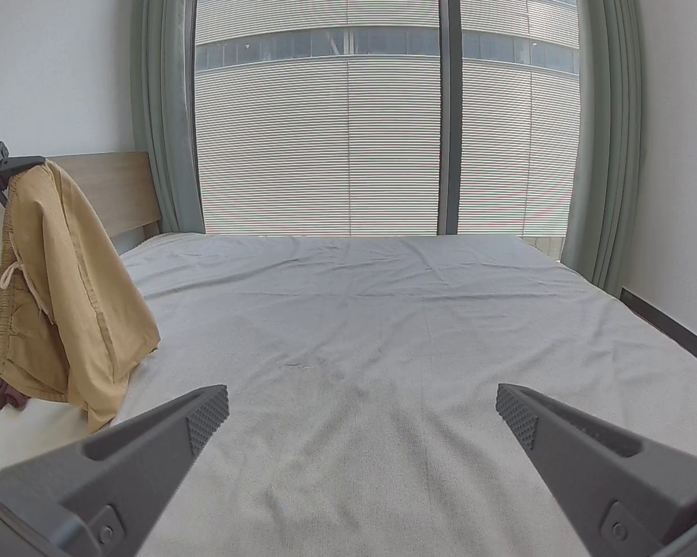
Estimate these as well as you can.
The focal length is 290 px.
closer one (pixel (393, 174), pixel (294, 317)) - Pixel (294, 317)
depth to pixel (209, 68) - 4.3 ft
pixel (370, 494) range from camera - 1.1 ft
pixel (506, 29) camera distance - 3.5 ft
pixel (219, 118) z distance from camera - 4.6 ft
camera-to-pixel (523, 212) distance - 4.6 ft
